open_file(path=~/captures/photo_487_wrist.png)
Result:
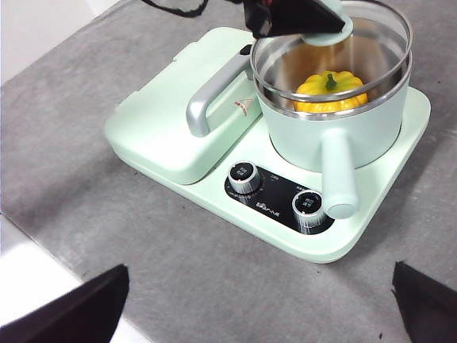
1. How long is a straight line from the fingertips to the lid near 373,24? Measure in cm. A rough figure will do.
Approximately 34 centimeters.
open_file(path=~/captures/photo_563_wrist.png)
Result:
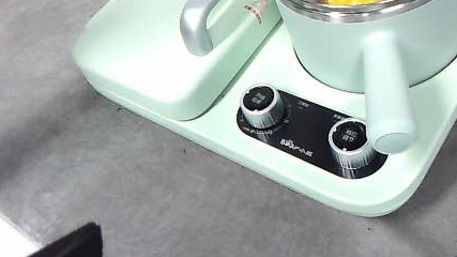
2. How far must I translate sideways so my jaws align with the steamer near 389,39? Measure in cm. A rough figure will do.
Roughly 8 centimeters to the right for the steamer near 389,39.
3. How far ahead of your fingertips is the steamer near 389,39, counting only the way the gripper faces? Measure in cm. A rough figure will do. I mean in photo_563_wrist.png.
About 23 centimeters along the axis.
